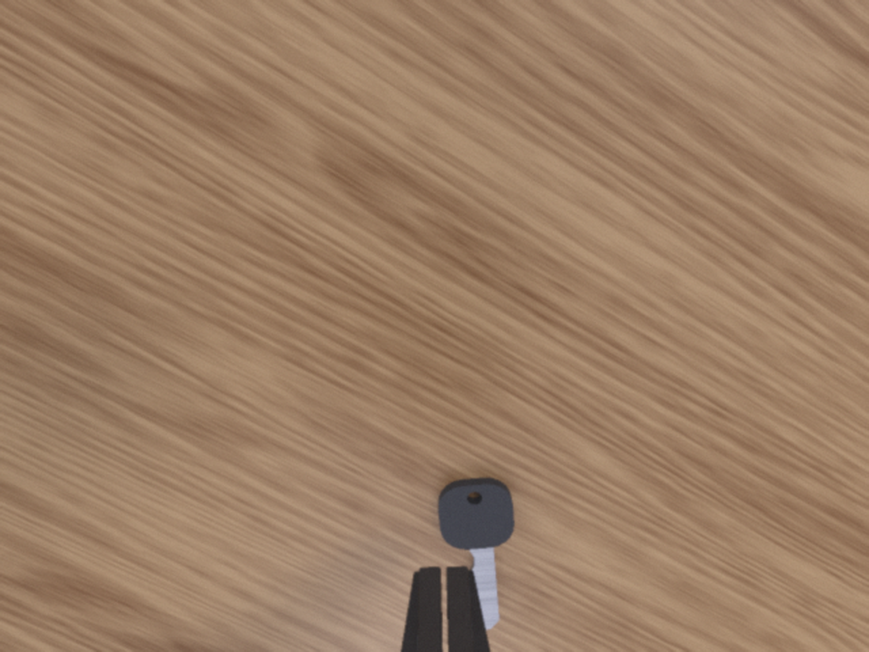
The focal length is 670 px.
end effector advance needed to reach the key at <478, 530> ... 30 mm
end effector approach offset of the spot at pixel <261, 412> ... 34 mm
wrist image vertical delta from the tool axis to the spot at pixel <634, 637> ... Down: 47 mm
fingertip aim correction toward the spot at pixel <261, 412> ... Left: 47 mm and up: 27 mm
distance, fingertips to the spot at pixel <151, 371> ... 90 mm
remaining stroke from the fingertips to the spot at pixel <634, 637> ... 34 mm
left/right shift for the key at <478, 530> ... Right: 10 mm
